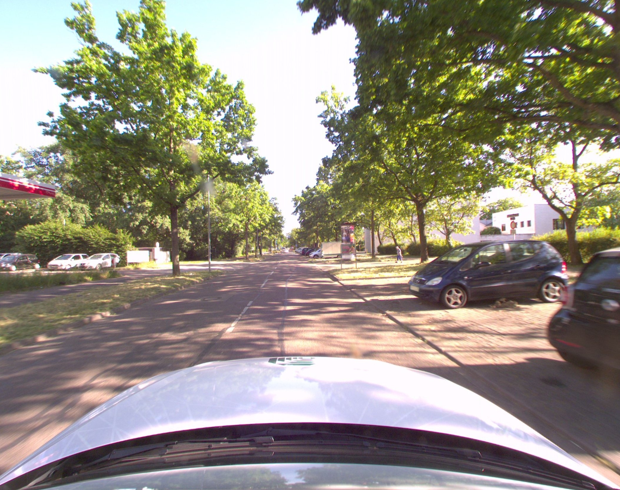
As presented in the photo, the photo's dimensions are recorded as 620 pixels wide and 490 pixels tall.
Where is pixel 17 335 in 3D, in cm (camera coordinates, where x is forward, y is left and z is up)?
(532, 594, -180)

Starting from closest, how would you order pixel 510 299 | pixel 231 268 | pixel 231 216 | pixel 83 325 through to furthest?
pixel 83 325, pixel 510 299, pixel 231 268, pixel 231 216

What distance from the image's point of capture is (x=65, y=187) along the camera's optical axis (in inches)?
1583

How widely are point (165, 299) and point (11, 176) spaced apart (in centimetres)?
1160

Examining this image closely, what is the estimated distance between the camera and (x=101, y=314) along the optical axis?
24.6ft

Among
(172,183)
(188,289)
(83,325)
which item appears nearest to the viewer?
(83,325)

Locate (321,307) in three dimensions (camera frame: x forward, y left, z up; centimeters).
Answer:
(766, -27, -165)

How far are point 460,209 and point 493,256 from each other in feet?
79.9

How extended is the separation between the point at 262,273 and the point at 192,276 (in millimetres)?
4709

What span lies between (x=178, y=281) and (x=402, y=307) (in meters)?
11.0

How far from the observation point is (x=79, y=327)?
6464 mm

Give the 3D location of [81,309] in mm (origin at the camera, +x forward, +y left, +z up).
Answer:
(7821, 6677, -1844)

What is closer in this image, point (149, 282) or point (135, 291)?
point (135, 291)

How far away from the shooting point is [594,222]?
1805cm

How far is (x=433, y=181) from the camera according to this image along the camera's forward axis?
17880mm

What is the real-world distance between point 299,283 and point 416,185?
9.51m

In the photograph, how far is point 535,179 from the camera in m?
20.9

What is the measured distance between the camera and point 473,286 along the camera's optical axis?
727cm

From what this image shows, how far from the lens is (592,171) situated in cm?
1844

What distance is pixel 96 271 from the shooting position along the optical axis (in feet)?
55.4

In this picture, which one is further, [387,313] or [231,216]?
[231,216]

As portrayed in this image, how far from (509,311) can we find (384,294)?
139 inches
